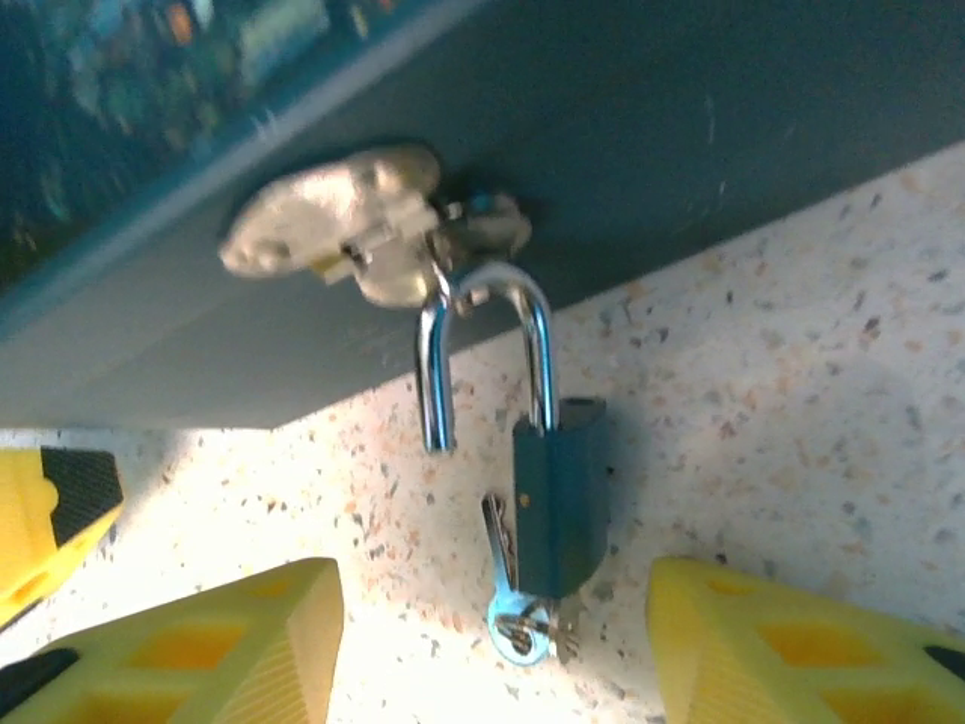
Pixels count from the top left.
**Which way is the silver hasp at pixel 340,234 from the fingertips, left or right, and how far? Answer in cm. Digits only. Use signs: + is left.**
+1.5

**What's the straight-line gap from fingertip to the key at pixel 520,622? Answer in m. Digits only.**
0.015

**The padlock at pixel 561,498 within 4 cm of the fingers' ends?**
Yes

